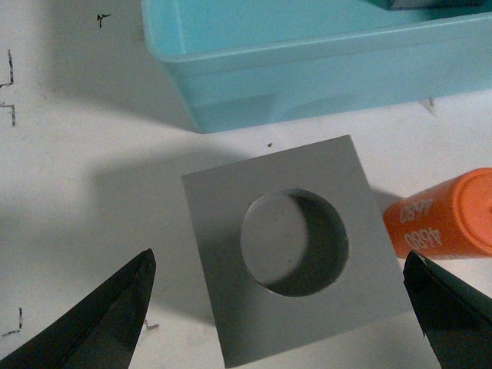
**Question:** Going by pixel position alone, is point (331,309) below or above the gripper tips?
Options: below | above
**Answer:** below

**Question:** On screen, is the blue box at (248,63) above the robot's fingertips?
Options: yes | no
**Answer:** yes

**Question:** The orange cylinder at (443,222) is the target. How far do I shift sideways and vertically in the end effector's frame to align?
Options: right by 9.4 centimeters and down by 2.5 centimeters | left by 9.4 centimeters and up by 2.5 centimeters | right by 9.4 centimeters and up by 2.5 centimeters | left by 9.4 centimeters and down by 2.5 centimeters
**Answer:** right by 9.4 centimeters and down by 2.5 centimeters

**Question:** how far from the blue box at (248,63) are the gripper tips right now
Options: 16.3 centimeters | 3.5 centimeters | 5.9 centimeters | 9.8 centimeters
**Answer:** 9.8 centimeters

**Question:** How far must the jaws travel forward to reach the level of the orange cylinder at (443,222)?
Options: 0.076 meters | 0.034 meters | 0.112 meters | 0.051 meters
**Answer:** 0.051 meters

